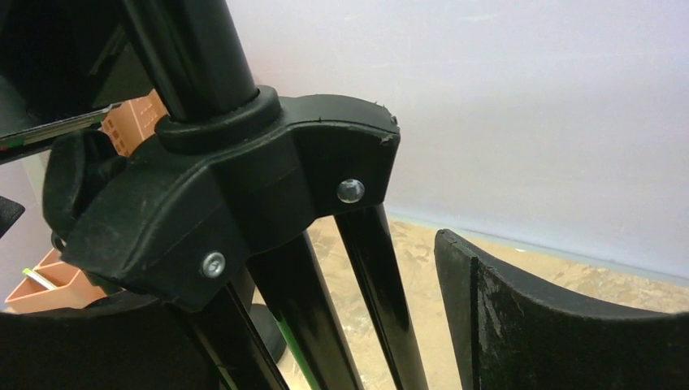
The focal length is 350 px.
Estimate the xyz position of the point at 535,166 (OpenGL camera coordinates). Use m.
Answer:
(0.230, 0.043, -0.440)

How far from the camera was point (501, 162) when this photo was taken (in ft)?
1.513

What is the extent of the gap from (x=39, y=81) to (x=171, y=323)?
0.075 meters

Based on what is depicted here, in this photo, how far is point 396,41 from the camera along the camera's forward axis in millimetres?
462

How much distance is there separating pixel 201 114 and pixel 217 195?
0.015m

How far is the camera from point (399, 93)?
19.62 inches

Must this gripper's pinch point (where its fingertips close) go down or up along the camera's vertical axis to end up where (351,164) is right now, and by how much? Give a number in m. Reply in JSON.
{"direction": "up", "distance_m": 0.023}

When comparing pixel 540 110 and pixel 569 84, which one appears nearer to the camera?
pixel 569 84

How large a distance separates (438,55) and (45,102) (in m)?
0.424

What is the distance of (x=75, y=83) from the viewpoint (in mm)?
94

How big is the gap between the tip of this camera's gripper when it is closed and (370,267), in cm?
5.4

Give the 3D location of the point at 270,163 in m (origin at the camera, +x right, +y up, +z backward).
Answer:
(-0.015, 0.007, -0.067)

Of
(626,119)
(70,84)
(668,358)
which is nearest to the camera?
(668,358)

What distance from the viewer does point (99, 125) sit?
11.2 centimetres

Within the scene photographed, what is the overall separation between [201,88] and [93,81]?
5.1 centimetres

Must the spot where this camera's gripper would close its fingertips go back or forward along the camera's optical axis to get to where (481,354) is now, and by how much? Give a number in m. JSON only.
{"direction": "back", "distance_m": 0.052}

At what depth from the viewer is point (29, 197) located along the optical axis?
608 mm

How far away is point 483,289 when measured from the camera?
95 mm

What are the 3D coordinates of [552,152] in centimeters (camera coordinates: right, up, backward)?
(24.1, 5.8, -41.8)

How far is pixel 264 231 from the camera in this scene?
0.071 metres

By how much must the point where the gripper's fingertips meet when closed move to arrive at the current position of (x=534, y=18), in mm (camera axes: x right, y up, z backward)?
(191, 205, -212)

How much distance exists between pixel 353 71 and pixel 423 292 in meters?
0.331

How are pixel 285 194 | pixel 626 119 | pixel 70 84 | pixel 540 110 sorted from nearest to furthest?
pixel 285 194 < pixel 70 84 < pixel 626 119 < pixel 540 110

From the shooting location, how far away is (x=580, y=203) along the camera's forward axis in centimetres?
42.9

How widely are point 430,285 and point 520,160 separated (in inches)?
7.70

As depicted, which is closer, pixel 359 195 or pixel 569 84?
pixel 359 195

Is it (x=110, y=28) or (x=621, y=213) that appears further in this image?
(x=621, y=213)
